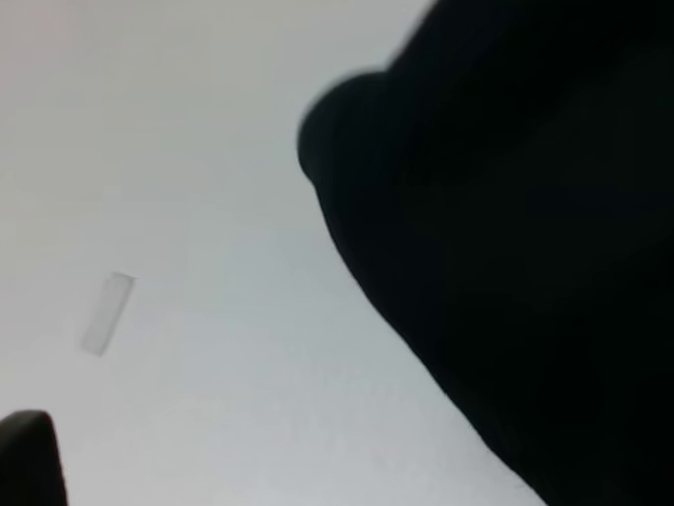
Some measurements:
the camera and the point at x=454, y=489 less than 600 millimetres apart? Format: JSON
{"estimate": true}
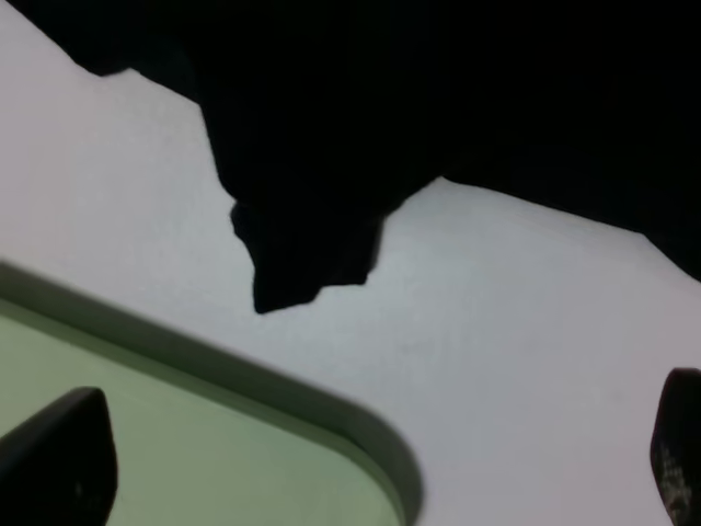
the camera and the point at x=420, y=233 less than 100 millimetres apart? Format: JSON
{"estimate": false}
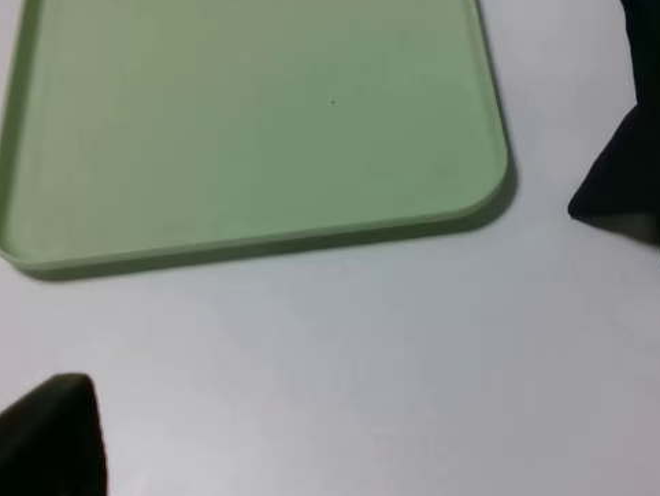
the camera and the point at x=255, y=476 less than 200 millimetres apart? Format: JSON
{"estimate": false}
